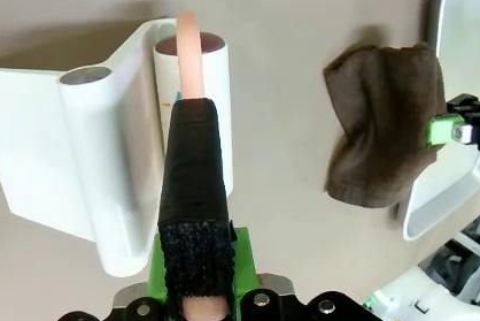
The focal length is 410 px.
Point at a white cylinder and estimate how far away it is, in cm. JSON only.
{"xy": [91, 94], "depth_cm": 16.5}
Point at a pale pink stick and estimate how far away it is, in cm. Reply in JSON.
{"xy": [187, 29], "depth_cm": 18.7}
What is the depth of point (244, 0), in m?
0.28
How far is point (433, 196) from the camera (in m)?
0.57
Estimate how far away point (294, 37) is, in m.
0.32
